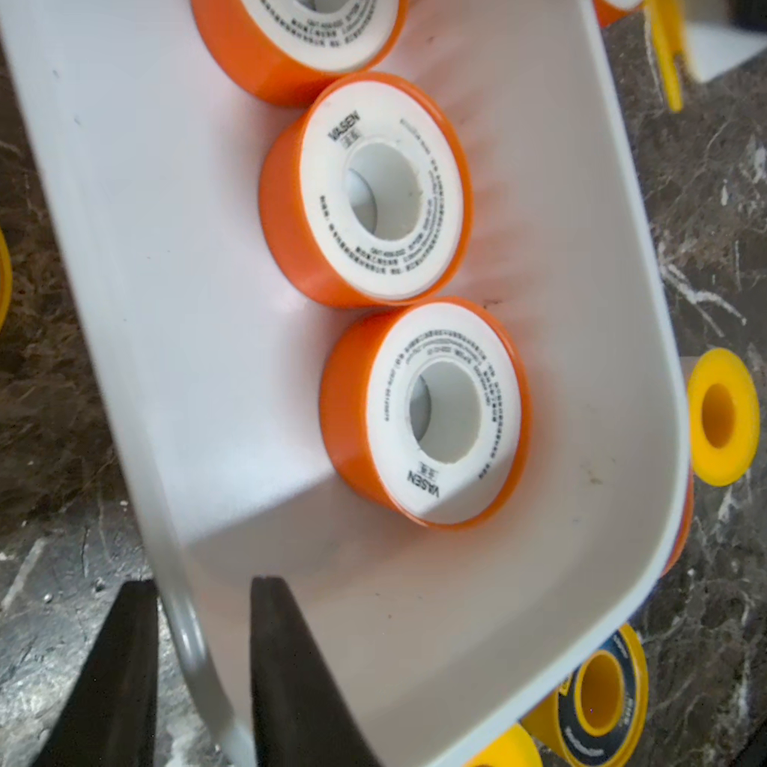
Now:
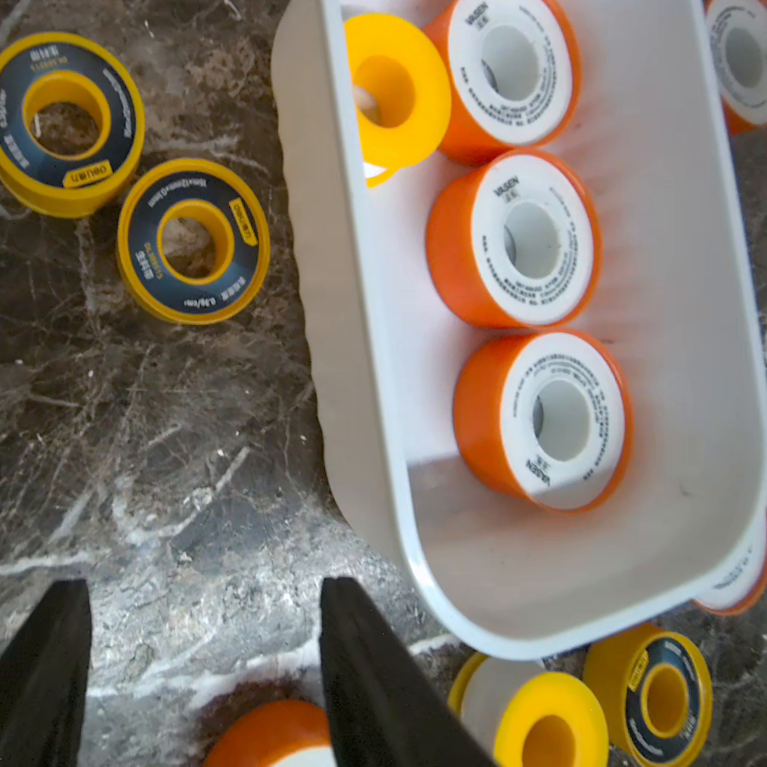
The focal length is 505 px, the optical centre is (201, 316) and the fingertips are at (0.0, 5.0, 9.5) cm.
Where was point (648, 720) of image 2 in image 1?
[584, 721]
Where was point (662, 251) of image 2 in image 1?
[540, 182]
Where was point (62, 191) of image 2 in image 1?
out of view
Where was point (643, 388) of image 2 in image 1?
[537, 353]
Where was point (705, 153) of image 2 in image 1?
[576, 52]
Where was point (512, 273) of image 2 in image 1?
[364, 238]
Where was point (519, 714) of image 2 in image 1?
out of view
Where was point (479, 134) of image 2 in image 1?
[286, 62]
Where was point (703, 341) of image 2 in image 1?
[597, 287]
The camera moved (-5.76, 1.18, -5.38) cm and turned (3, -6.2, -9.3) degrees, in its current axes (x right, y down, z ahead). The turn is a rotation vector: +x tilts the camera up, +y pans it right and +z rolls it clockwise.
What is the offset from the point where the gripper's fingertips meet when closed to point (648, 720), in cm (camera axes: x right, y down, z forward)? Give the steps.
Same point in image 1: (584, 721)
Lens distortion: small
With the camera's turn undone = (584, 721) rotated by (-3, 6.2, 9.3) degrees = (615, 878)
Disparity in y = 878 - 720 = 158 px
Pixels from centre = 878 - 316 = 562 px
Depth = (focal length * move down - pixels from centre * move ahead) / disparity = (505 * 1.18 - 562 * (-5.38)) / 158 = (595.9 - (-3023.56)) / 158 = 3619.46 / 158 = 22.9 cm
Right of the camera ≈ 20.4 cm
Down from the camera ≈ 17.2 cm
Offset = (right, down, depth) - fingertips = (20.4, 17.2, 22.9) - (0.0, 5.0, 9.5) = (20.4, 12.2, 13.4) cm
If I closed now, would that point be between the fingertips? no
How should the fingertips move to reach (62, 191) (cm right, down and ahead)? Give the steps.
Same point in image 1: out of view, so can't triangulate
Depth ≈ 16.8 cm
Right of the camera ≈ -4.6 cm
Down from the camera ≈ -3.9 cm
Offset = (right, down, depth) - fingertips = (-4.6, -3.9, 16.8) - (0.0, 5.0, 9.5) = (-4.6, -8.9, 7.3) cm
If I closed now, would that point be between the fingertips? no
